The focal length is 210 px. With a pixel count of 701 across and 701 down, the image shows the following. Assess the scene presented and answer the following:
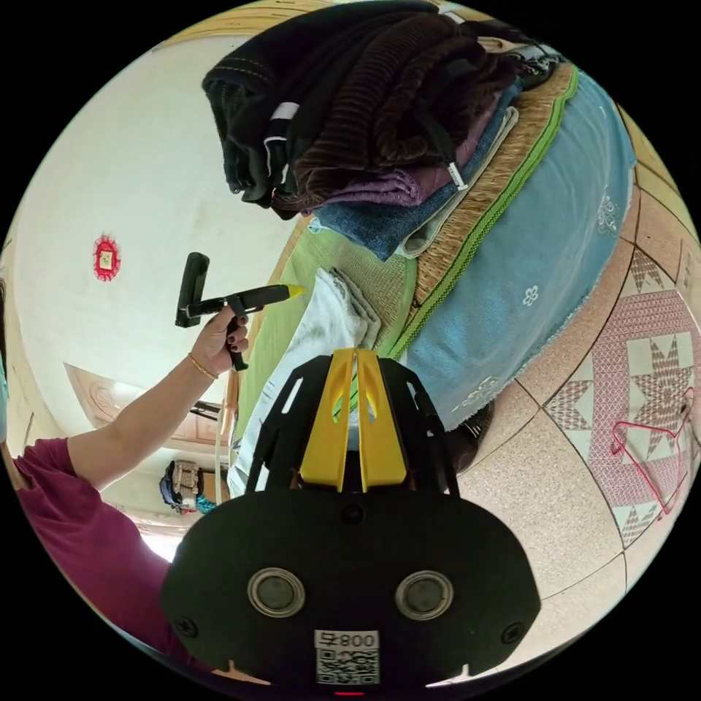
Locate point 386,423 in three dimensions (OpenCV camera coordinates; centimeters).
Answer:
(1.3, 2.6, 7.7)

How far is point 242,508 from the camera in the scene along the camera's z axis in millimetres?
43

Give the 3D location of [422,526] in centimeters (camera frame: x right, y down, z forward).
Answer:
(1.8, 4.5, 4.2)

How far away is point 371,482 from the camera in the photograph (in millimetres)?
59

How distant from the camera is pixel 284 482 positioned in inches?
2.21

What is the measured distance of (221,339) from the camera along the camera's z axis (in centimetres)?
26.7

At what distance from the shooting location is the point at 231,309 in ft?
0.858

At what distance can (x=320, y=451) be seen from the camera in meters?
0.066

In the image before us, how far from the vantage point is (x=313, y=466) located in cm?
6.1

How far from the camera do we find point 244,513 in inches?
1.63

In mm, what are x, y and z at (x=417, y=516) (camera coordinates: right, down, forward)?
(17, 43, 44)

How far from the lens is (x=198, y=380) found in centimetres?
26.7
